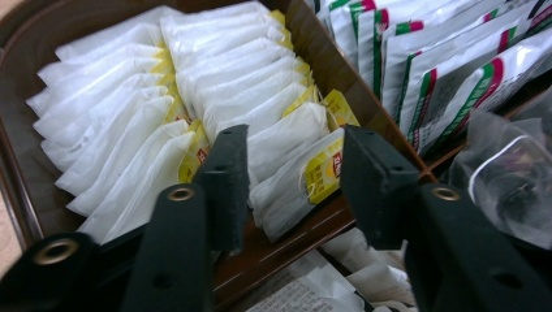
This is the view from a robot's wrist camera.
How far is the tea bags @ (287,139) from me, looking through this camera? (Unit: centimeters) Return JSON.
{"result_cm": 12.8}
What is the distance between the camera and the tea bag @ (296,172)? (Unit: centimeters) Return JSON.
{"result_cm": 12.3}
the depth at pixel (426,66)? (Unit: centimeters) Return JSON.
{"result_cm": 11.8}
How far does the camera sit from the dark brown box @ (326,72)? (Unit: centimeters) Return JSON.
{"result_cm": 13.8}
Now find how far the tea bags @ (287,139) is from the tea bag @ (296,172). (Unit: centimeters) Return JSON.
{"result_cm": 1.6}
